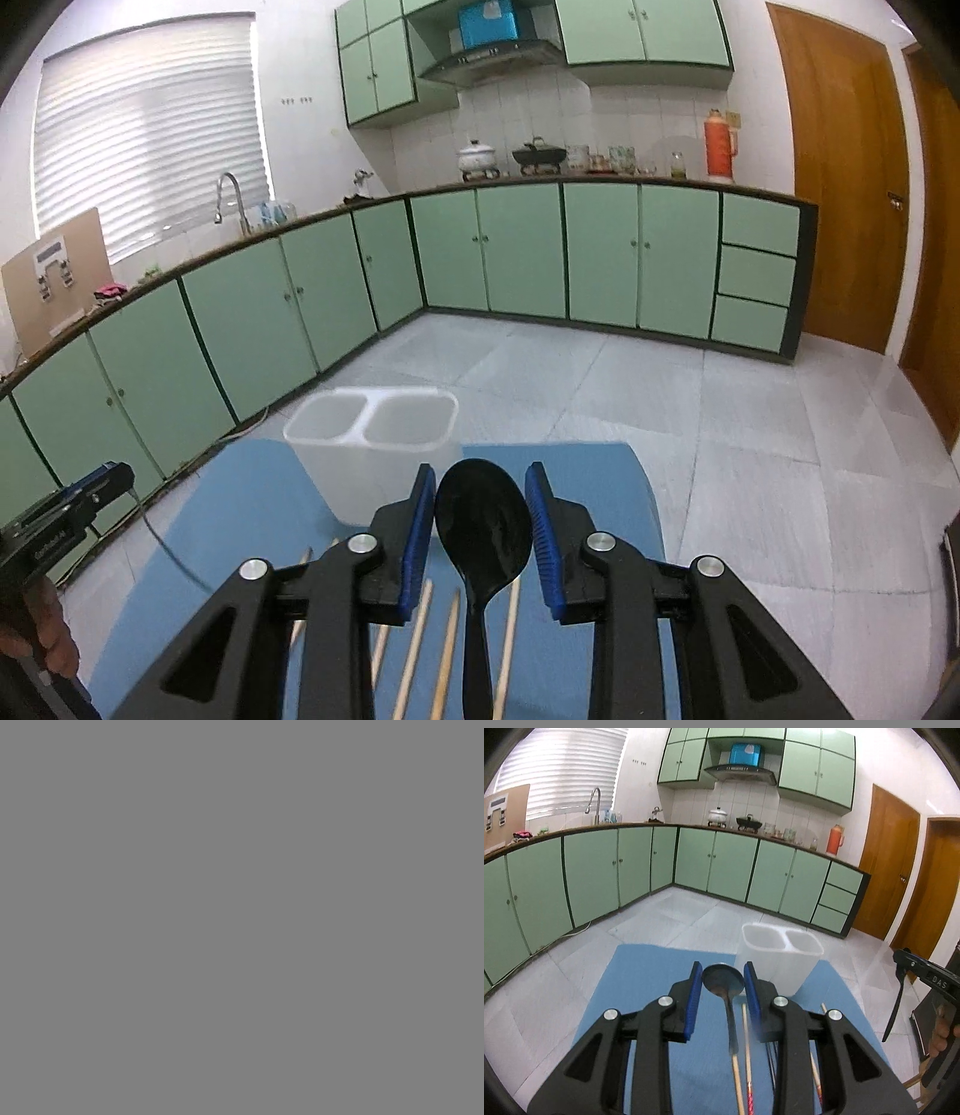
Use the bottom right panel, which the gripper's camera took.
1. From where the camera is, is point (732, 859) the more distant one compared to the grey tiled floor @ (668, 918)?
Yes
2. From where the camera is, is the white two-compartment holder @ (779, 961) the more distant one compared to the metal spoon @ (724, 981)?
Yes
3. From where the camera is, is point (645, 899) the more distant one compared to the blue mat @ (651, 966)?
Yes
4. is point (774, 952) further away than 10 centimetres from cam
Yes
